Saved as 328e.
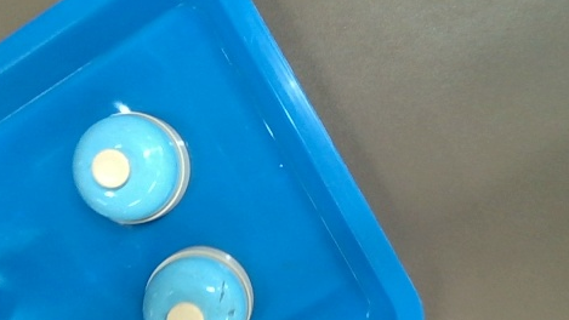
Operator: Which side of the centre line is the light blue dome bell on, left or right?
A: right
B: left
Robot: B
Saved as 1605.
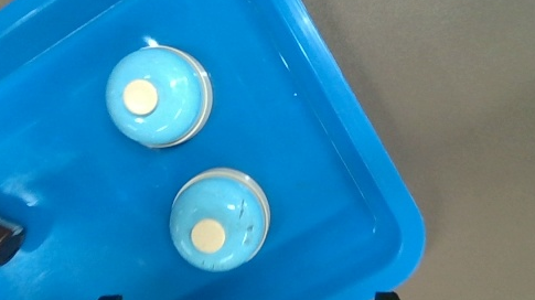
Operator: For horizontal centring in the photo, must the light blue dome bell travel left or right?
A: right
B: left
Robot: A
